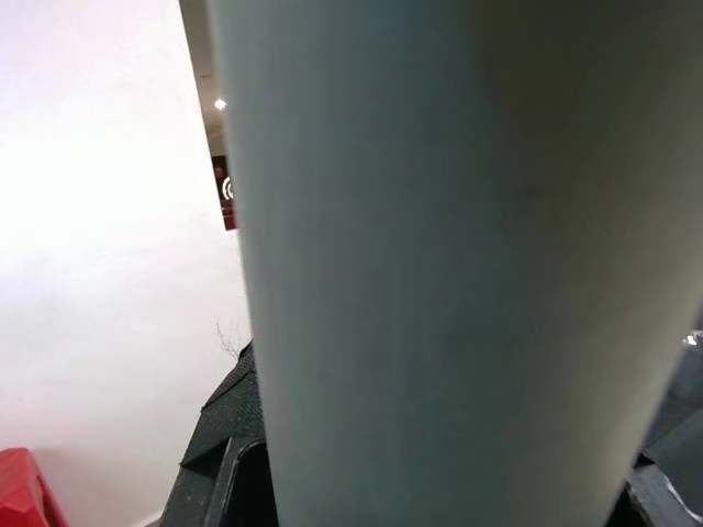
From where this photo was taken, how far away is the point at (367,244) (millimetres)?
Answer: 44 mm
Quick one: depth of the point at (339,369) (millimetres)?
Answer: 51 mm
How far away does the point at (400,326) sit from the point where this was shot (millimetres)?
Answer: 46 mm
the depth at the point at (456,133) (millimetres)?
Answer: 38 mm
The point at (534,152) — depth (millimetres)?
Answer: 38 mm
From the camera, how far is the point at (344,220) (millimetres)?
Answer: 44 mm
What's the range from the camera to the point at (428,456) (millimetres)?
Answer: 53 mm
